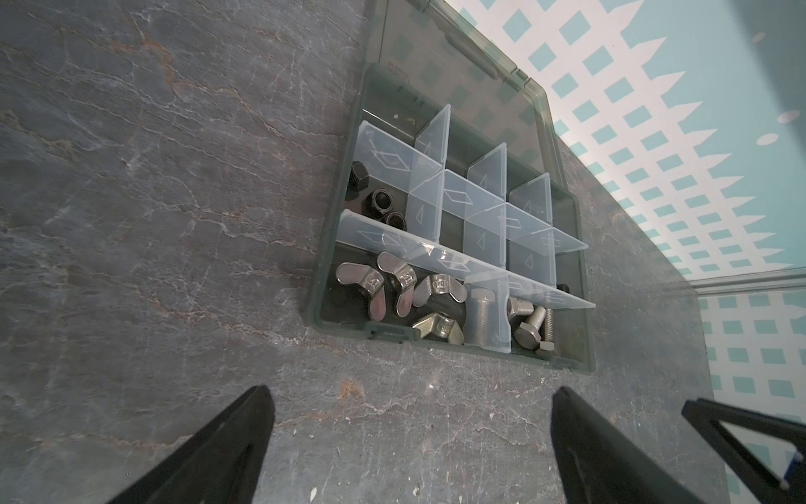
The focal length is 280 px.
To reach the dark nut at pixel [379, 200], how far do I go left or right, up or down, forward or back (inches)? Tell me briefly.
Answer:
You'd move 0.9 inches to the left, 0.4 inches up and 6.7 inches forward.
